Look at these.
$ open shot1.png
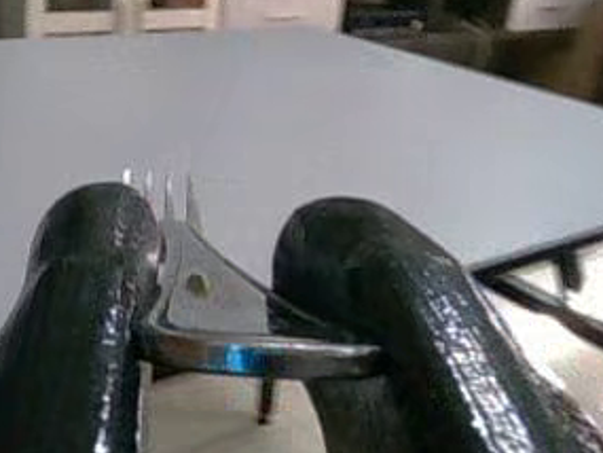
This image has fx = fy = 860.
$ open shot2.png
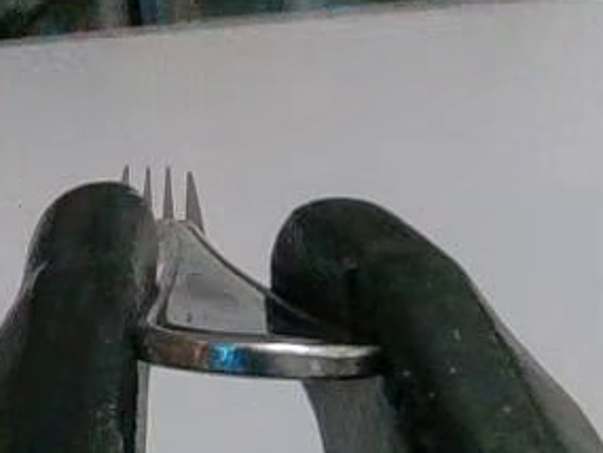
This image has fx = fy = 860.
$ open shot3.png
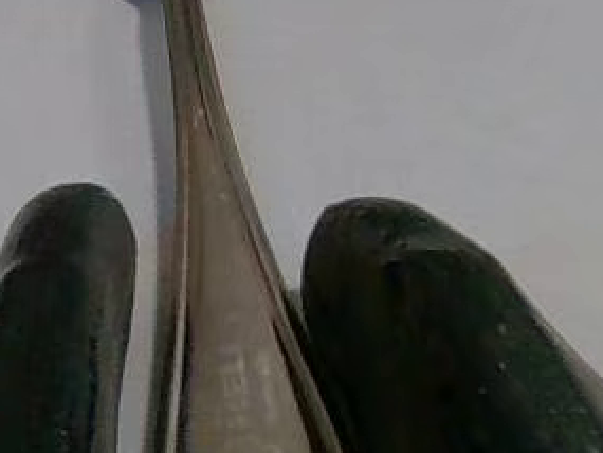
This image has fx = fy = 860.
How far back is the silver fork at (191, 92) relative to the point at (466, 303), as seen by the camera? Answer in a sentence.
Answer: In this image, the silver fork at (191, 92) is behind the point at (466, 303) by roughly 5.6 centimetres.
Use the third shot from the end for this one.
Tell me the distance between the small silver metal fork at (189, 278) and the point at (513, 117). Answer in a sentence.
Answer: The segment joining the small silver metal fork at (189, 278) and the point at (513, 117) has a length of 89.0 centimetres.
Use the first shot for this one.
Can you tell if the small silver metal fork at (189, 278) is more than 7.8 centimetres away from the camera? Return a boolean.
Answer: true
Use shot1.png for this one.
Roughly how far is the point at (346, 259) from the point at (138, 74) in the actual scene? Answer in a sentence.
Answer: Taking depth into account, the point at (346, 259) and the point at (138, 74) are 88.7 centimetres apart.
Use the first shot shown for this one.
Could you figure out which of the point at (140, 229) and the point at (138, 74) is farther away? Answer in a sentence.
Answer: Of the point at (140, 229) and the point at (138, 74), the more distant from the viewpoint is the point at (138, 74).
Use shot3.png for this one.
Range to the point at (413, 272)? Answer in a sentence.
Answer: The point at (413, 272) is at a depth of 8.0 centimetres.
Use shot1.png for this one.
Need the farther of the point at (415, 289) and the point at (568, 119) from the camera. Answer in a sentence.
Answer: Out of the point at (415, 289) and the point at (568, 119), the one further from the camera is the point at (568, 119).
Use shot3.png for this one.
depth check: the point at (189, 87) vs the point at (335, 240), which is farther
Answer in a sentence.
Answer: For the point at (189, 87) versus the point at (335, 240), the deeper object is the point at (189, 87).
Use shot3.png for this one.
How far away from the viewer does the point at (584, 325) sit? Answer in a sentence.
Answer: The point at (584, 325) sits 11.1 centimetres from the camera.
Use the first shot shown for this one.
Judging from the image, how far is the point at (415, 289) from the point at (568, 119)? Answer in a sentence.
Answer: The segment joining the point at (415, 289) and the point at (568, 119) has a length of 94.8 centimetres.
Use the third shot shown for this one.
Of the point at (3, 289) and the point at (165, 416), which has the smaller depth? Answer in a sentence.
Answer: Measured from the camera, the closer of the point at (3, 289) and the point at (165, 416) is the point at (3, 289).
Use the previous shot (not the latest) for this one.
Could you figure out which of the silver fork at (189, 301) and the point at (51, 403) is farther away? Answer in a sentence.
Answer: Between the silver fork at (189, 301) and the point at (51, 403), the object deeper in the scene is the silver fork at (189, 301).
